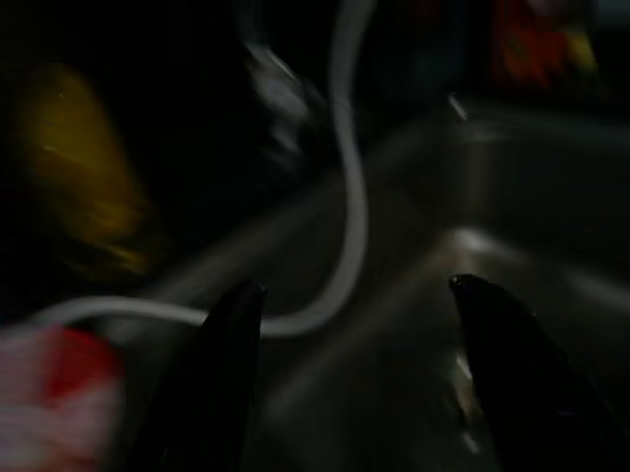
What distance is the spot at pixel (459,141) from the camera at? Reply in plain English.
The spot at pixel (459,141) lies at roughly 52.2 centimetres from the camera.
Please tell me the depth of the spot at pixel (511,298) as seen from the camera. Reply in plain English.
The spot at pixel (511,298) lies at roughly 9.1 centimetres from the camera.
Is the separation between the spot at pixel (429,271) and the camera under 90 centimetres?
yep
